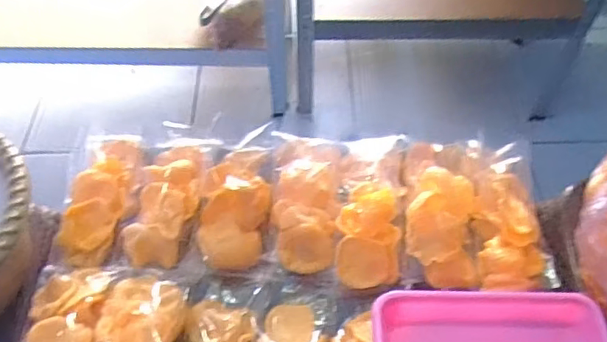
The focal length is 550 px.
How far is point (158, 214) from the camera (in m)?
0.64
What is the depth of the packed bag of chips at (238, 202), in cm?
65.7
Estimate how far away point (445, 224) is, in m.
0.62
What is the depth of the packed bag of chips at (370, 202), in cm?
65.4
